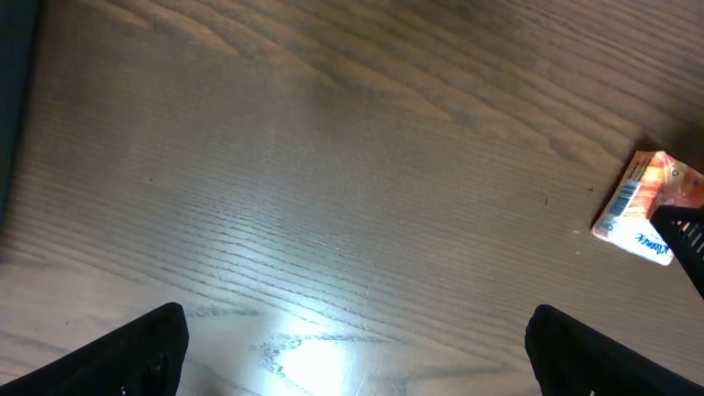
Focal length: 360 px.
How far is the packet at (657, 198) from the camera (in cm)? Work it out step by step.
Actual size ≈ 7.3 cm
Opposite edges: (628, 249), (679, 162)
Size in the image = √((679 - 628)² + (249 - 162)²) = 101 px
Depth = focal length · actual size / size in the image = 360 · 7.3 / 101 = 26.0 cm
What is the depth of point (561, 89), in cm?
26.9
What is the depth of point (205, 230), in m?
0.267
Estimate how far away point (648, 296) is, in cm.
30.4
